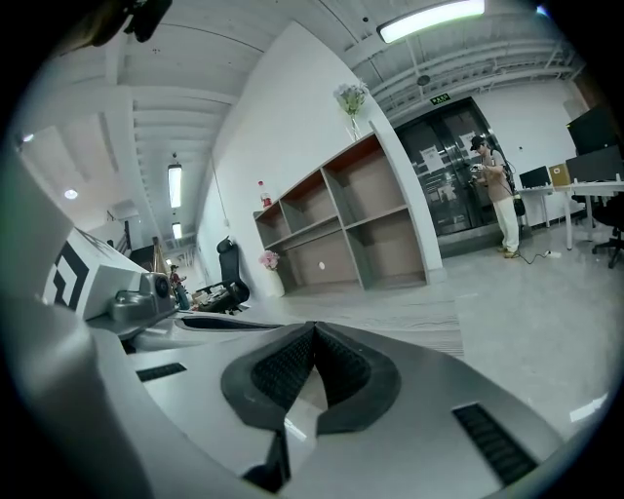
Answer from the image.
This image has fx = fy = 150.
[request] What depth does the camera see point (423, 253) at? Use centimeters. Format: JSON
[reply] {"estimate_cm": 41.8}
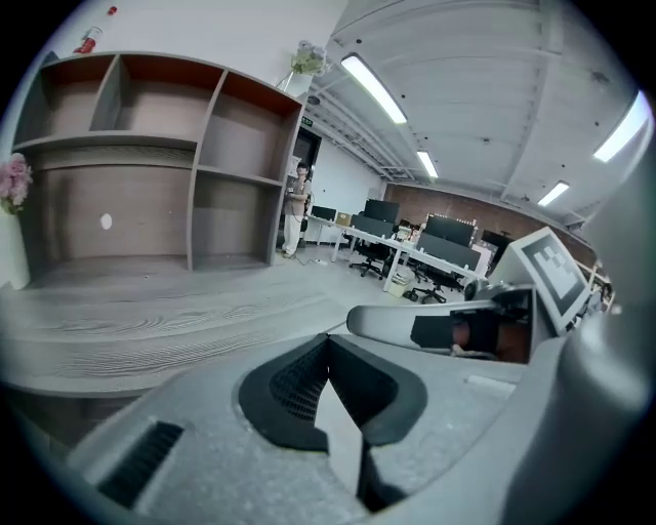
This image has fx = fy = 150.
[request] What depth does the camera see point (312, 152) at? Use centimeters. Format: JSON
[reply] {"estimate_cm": 323.0}
